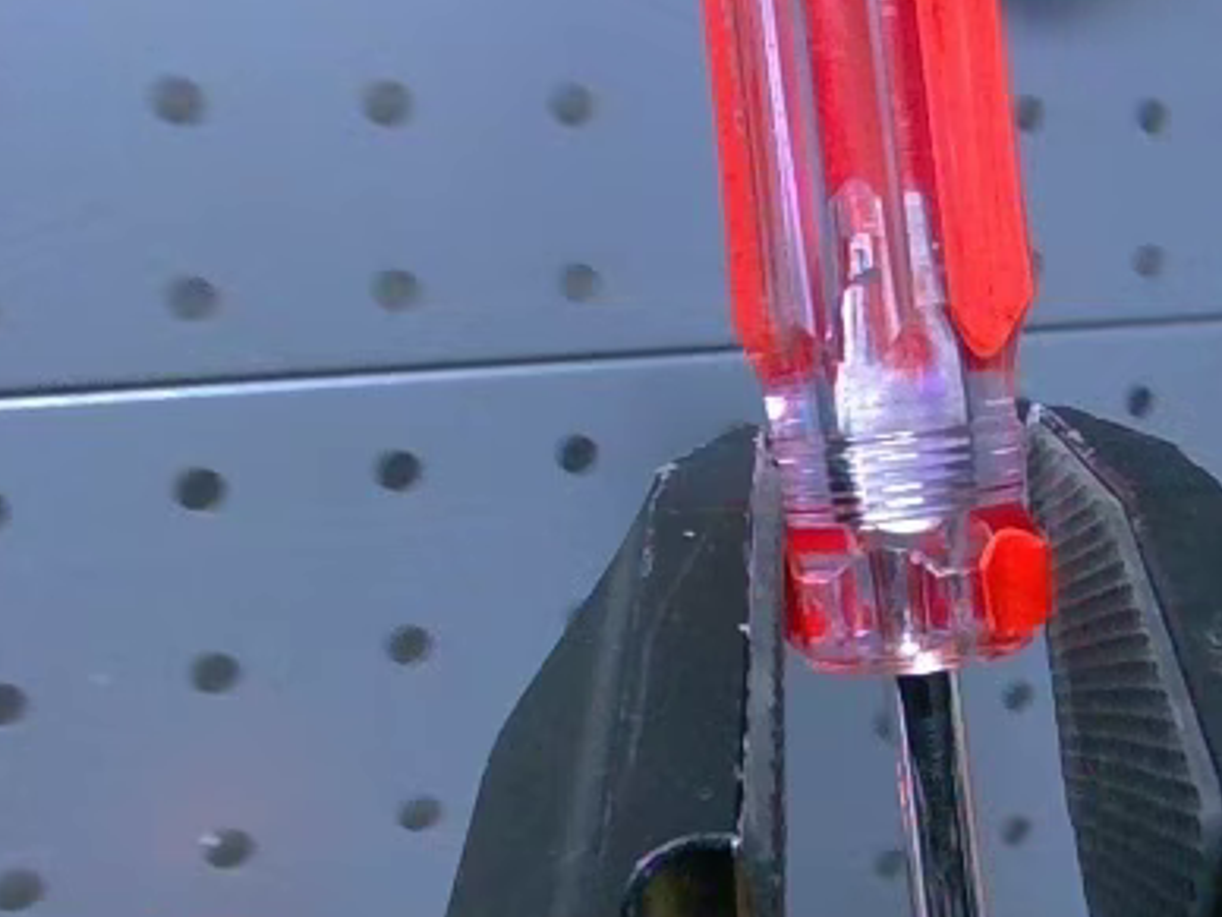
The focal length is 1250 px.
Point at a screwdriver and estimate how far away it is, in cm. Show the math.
Location: (867, 149)
Endpoints: (749, 355), (1018, 327)
Size in pixels = sqrt((1018 - 749)^2 + (355 - 327)^2) = 270 px
Actual size ≈ 2.2 cm
Depth = focal length * actual size / size in pixels = 1250 * 2.2 / 270 = 10.2 cm
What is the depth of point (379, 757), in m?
0.180
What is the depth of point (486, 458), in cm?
18.0
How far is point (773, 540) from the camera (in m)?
0.083
